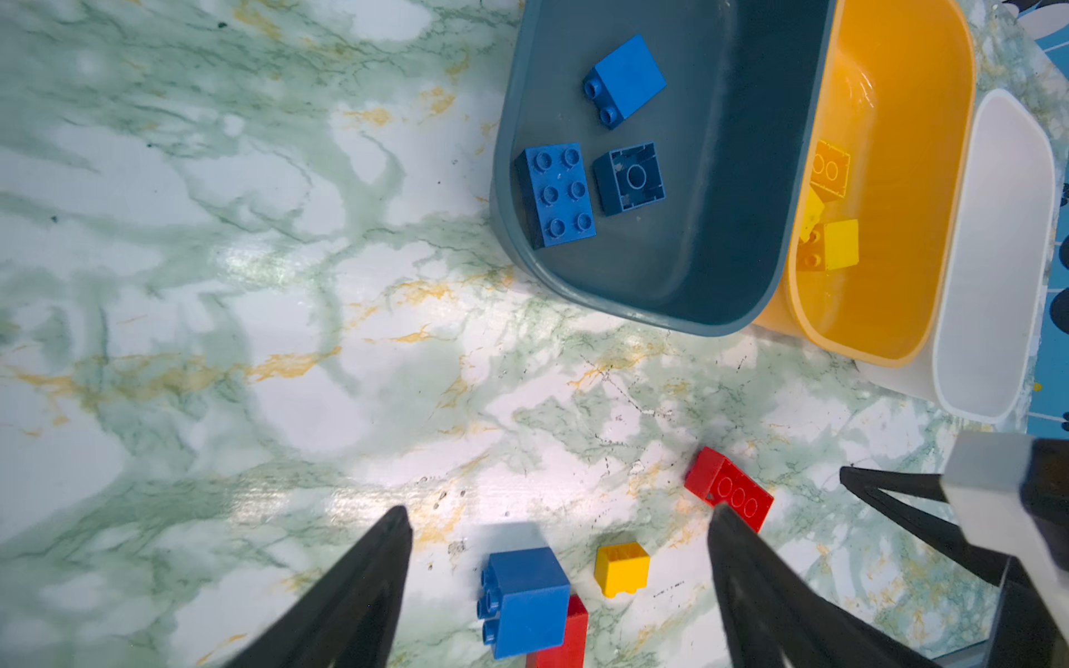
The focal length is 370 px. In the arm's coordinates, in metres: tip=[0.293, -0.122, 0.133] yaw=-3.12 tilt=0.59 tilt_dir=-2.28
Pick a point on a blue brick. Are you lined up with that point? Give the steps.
Blue brick: pixel (521, 606)
Where the gripper would land: (460, 401)
Offset right in the picture ≈ 0.024 m
Offset up in the picture ≈ -0.097 m
Picture right, in the arm's axes = (cos(yaw), sin(yaw)) = (cos(-3.12), sin(-3.12)) = (-1.000, -0.022)
Picture up, in the arm's axes = (-sin(yaw), cos(yaw)) = (0.022, -1.000)
Move = offset right × picture right + offset up × picture up = 0.024 × (-1.000, -0.022) + (-0.097) × (0.022, -1.000) = (-0.026, 0.096) m
Goal = tip + move = (0.293, -0.122) + (-0.026, 0.096) = (0.267, -0.026) m
Length of the move = √((-0.026)² + 0.096²) = 0.099 m
Lined up (within 0.02 m)? 0.099 ≥ 0.02, so no
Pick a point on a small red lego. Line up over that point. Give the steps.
Small red lego: pixel (718, 481)
Where the gripper would land: (460, 401)
Offset right in the picture ≈ 0.170 m
Offset up in the picture ≈ -0.066 m
Picture right, in the arm's axes = (cos(yaw), sin(yaw)) = (cos(-3.12), sin(-3.12)) = (-1.000, -0.022)
Picture up, in the arm's axes = (-sin(yaw), cos(yaw)) = (0.022, -1.000)
Move = offset right × picture right + offset up × picture up = 0.170 × (-1.000, -0.022) + (-0.066) × (0.022, -1.000) = (-0.171, 0.062) m
Goal = tip + move = (0.293, -0.122) + (-0.171, 0.062) = (0.122, -0.060) m
Length of the move = √((-0.171)² + 0.062²) = 0.182 m
Lined up before the move (within 0.02 m)? 0.182 ≥ 0.02, so no
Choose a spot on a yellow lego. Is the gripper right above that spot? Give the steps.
Yellow lego: pixel (621, 569)
Where the gripper would land: (460, 401)
Offset right in the picture ≈ 0.096 m
Offset up in the picture ≈ -0.108 m
Picture right, in the arm's axes = (cos(yaw), sin(yaw)) = (cos(-3.12), sin(-3.12)) = (-1.000, -0.022)
Picture up, in the arm's axes = (-sin(yaw), cos(yaw)) = (0.022, -1.000)
Move = offset right × picture right + offset up × picture up = 0.096 × (-1.000, -0.022) + (-0.108) × (0.022, -1.000) = (-0.098, 0.106) m
Goal = tip + move = (0.293, -0.122) + (-0.098, 0.106) = (0.195, -0.016) m
Length of the move = √((-0.098)² + 0.106²) = 0.144 m
Lined up (within 0.02 m)? 0.144 ≥ 0.02, so no
